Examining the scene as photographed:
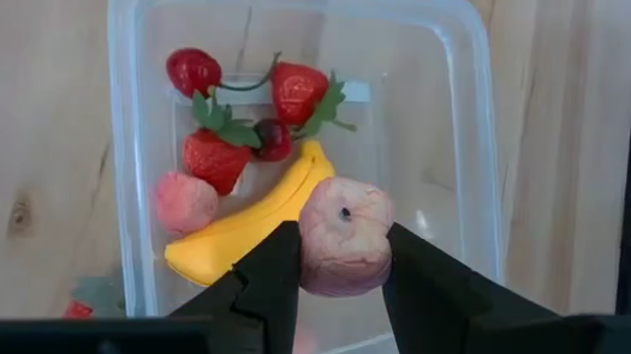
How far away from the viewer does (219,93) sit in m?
0.152

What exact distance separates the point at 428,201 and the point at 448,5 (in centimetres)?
10.0

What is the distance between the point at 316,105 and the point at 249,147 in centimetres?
3.2

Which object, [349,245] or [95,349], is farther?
[349,245]

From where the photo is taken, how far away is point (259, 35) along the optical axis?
15.7 centimetres

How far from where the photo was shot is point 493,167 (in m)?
0.215

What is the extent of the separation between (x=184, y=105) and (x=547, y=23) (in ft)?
0.703

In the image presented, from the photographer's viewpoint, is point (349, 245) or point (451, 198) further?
point (451, 198)

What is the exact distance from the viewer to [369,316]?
7.33 inches

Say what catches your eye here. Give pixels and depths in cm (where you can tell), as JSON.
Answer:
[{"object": "yellow banana", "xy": [239, 226]}, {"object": "pink round fruit", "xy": [344, 237], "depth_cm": 8.9}]

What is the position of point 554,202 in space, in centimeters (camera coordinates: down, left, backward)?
(1.5, -14.6, -24.2)

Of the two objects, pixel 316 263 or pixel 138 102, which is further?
pixel 138 102

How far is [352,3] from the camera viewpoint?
0.174 meters

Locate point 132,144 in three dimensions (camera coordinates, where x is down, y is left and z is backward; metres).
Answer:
(-0.012, 0.066, -0.139)

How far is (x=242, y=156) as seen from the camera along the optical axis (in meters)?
0.141

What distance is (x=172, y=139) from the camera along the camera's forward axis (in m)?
0.145

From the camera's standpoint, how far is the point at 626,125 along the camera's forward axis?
269mm

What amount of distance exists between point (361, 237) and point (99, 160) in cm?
9.9
